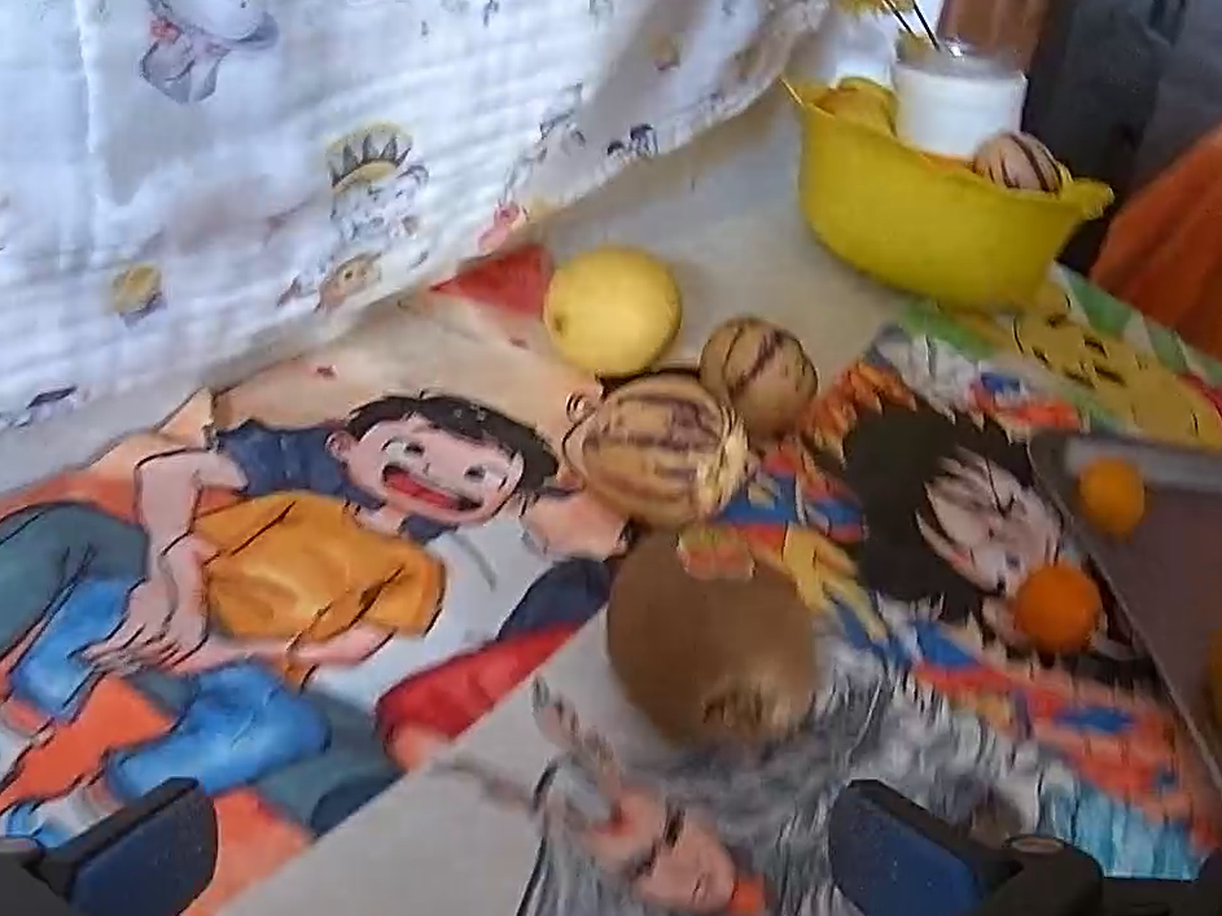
the depth move for the brown round fruit at (712, 640) to reach the yellow fruit at (612, 307), relative to the camera, is farther
the brown round fruit at (712, 640) is the destination; in depth from the camera, the yellow bowl at (914, 219) goes closer
In the image, the yellow bowl at (914, 219) is, relative to the yellow fruit at (612, 307), on the right.
The yellow bowl at (914, 219), when compared with the brown round fruit at (712, 640) in the photo, sits on the right.
The vertical direction in the picture that takes the yellow bowl at (914, 219) to the brown round fruit at (712, 640) is down.
The answer for where the yellow fruit at (612, 307) is vertically in the image relative to the brown round fruit at (712, 640) is up.
